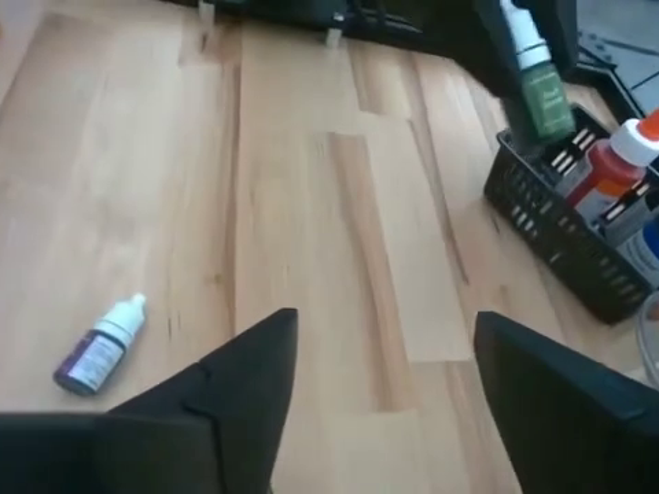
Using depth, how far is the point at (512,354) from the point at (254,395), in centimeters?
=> 4.8
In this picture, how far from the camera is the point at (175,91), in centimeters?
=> 31.6
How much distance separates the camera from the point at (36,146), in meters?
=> 0.264
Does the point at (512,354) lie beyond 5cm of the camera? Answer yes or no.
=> yes
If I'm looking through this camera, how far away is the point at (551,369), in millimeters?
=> 71
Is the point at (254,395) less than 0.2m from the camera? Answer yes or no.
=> yes
